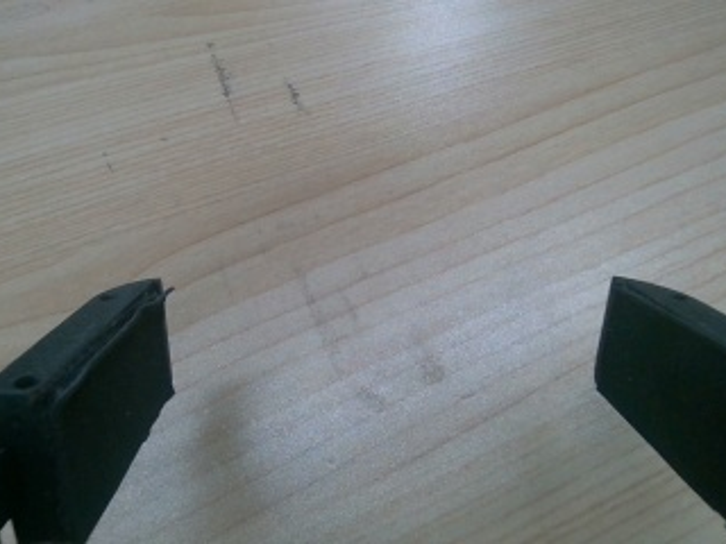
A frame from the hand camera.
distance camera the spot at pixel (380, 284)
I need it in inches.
5.2
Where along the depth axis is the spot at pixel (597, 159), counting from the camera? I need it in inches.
6.1
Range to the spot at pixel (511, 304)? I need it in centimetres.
13.1
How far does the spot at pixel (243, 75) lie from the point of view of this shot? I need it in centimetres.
16.8
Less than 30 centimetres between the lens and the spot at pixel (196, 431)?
Yes.
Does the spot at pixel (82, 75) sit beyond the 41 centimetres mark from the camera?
No.
